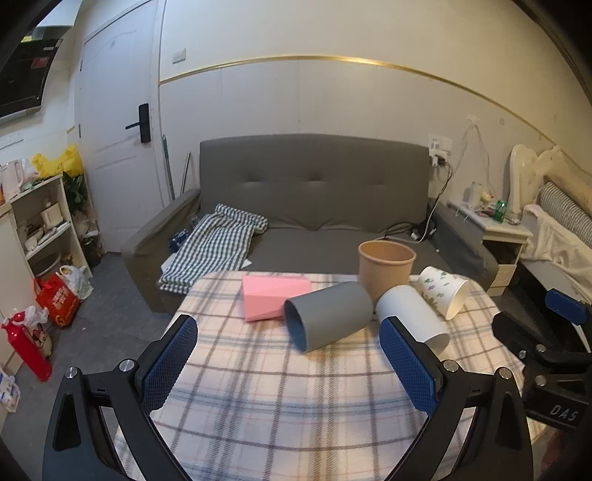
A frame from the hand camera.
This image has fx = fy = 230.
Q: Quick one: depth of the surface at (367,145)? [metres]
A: Somewhere near 0.922 m.
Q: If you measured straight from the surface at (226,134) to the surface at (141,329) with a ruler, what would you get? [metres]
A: approx 1.077 m
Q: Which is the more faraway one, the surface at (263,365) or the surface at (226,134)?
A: The surface at (226,134) is the farther one.
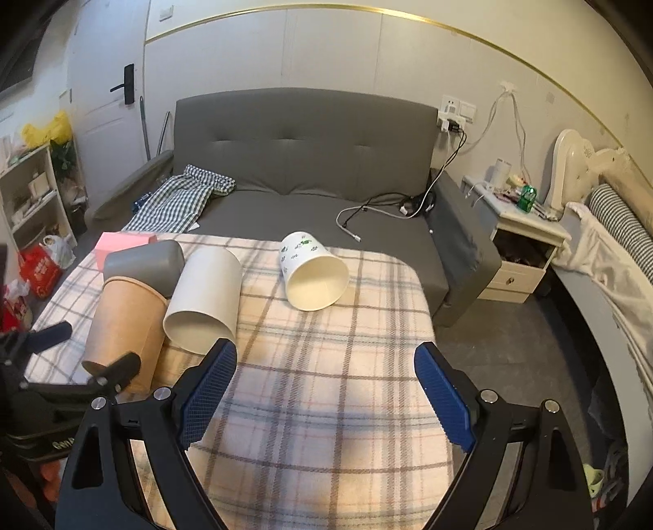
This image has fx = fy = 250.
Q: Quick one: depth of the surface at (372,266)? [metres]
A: Somewhere near 0.356 m.
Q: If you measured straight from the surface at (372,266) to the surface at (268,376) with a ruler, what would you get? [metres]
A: approx 0.211 m
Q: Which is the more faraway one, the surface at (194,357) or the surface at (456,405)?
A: The surface at (194,357) is the farther one.
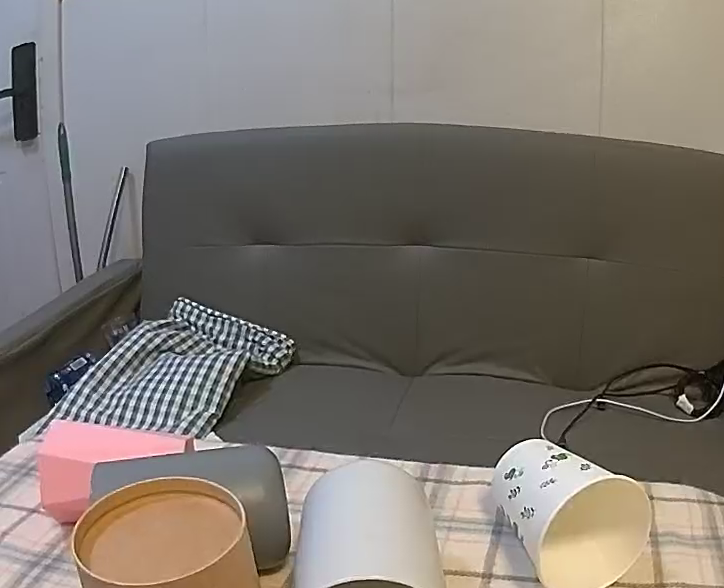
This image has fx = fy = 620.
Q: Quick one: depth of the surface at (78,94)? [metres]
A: Somewhere near 1.331 m.
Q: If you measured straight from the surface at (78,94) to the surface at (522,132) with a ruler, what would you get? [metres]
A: approx 1.012 m
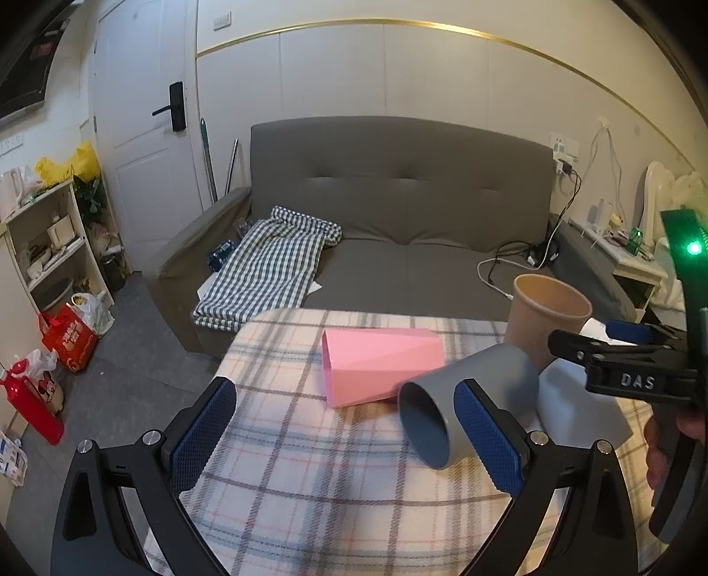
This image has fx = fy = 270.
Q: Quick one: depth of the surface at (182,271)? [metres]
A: Somewhere near 0.673 m.
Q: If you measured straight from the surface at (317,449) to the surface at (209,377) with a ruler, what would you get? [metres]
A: approx 0.815 m
